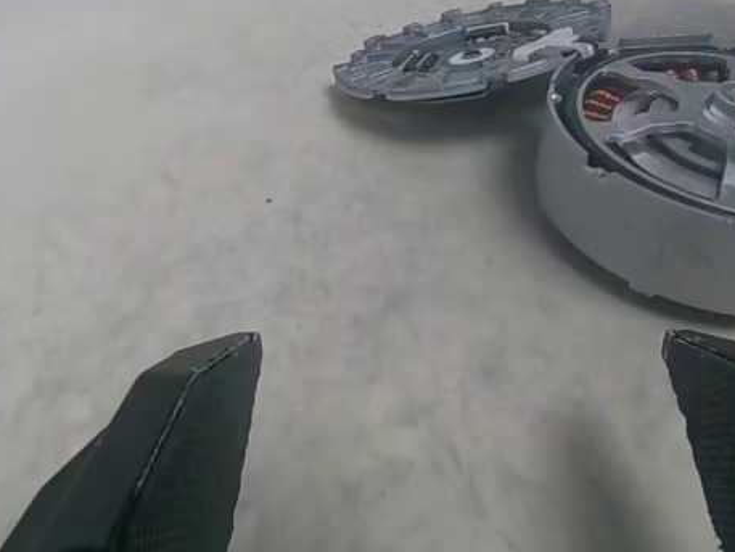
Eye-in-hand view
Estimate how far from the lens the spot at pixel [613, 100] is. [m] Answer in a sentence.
Along the camera's viewing axis, the spot at pixel [613, 100] is 0.154 m out.
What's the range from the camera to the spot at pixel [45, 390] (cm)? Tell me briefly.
The spot at pixel [45, 390] sits 12.7 cm from the camera.
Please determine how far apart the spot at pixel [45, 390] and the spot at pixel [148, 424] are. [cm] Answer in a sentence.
Taking depth into account, the spot at pixel [45, 390] and the spot at pixel [148, 424] are 7.0 cm apart.
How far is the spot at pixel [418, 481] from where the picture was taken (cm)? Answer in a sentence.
The distance between the lens and the spot at pixel [418, 481] is 10.9 cm.
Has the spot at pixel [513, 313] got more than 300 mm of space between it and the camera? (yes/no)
no
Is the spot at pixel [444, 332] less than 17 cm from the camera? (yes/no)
yes
